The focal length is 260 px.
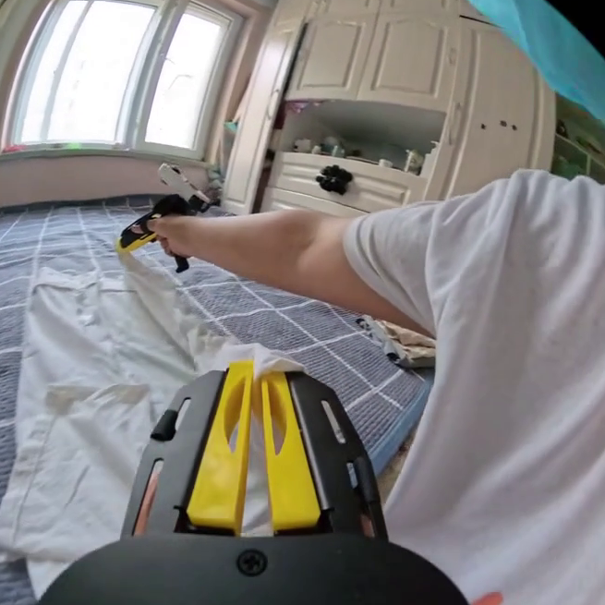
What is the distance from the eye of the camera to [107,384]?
0.27m

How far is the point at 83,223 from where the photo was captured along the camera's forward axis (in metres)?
1.03

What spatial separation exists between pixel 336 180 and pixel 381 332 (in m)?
1.00

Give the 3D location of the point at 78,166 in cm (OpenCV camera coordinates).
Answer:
(-151.3, -110.7, 130.7)

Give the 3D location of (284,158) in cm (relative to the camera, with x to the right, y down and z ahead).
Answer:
(-8.5, -99.9, 168.6)

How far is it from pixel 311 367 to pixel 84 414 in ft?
1.37

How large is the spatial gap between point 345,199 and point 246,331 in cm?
116.4

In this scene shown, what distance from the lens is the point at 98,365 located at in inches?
11.65

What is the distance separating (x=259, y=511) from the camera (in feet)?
0.67

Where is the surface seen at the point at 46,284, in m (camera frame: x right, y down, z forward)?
(-0.554, -0.077, 0.396)

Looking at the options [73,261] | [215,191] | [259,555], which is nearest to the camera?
[259,555]

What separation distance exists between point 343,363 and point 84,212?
1.75 metres

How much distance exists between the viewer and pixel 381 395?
0.52m

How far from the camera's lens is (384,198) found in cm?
132.2

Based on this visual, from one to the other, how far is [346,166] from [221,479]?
1634 mm

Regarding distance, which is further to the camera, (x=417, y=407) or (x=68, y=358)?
(x=417, y=407)

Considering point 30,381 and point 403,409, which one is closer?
point 30,381

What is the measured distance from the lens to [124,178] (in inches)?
64.31

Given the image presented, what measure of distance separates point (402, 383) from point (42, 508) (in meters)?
0.70

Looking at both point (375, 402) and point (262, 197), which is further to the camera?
point (262, 197)

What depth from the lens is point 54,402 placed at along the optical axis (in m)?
0.21

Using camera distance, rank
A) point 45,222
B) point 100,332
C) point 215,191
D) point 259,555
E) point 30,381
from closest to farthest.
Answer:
point 259,555
point 30,381
point 100,332
point 45,222
point 215,191

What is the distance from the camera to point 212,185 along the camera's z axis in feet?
7.02
